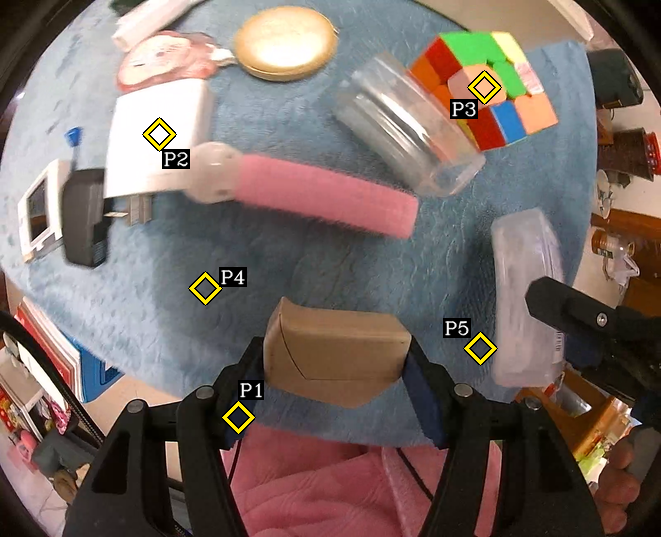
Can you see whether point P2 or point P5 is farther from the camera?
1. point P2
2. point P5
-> 2
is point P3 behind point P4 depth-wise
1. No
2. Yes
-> 1
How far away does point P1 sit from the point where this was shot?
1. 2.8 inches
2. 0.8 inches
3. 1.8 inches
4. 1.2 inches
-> 1
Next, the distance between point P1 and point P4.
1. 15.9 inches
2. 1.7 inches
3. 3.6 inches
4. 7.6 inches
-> 3
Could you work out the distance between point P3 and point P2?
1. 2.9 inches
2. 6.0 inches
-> 2
